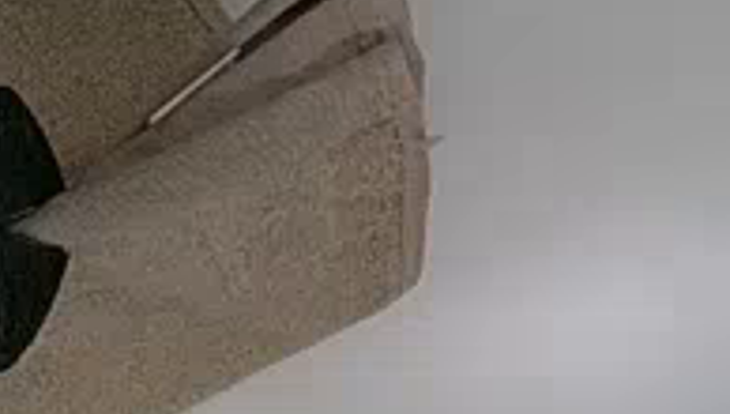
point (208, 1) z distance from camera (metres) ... 0.288
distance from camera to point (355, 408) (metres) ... 0.365
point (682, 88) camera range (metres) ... 0.372
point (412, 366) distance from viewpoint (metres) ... 0.368
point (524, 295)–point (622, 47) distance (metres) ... 0.118
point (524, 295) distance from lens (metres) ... 0.378
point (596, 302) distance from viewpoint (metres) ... 0.394
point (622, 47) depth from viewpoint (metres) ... 0.355
